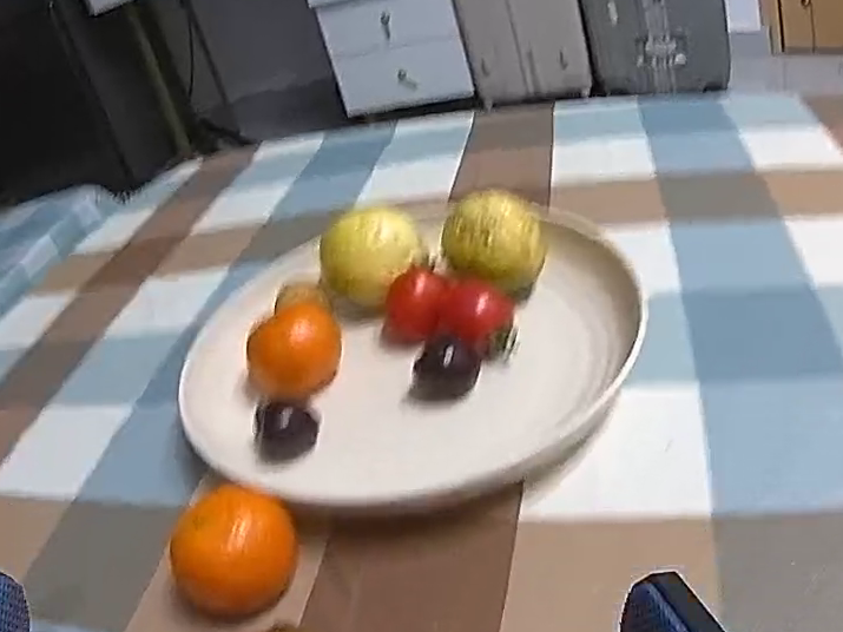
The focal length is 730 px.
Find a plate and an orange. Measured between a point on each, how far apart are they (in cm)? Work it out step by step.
Plate: at (386, 451), depth ~ 27.5 cm
Orange: at (235, 541), depth ~ 21.9 cm
Gap across the image ~ 5.6 cm
Depth gap = 27.5 - 21.9 = 5.6 cm
Total distance = sqrt(gap across the image**2 + depth gap**2) = sqrt(5.6**2 + 5.6**2) = 7.9 cm
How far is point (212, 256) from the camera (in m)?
0.478
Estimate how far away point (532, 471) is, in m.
0.227
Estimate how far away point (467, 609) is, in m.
0.212
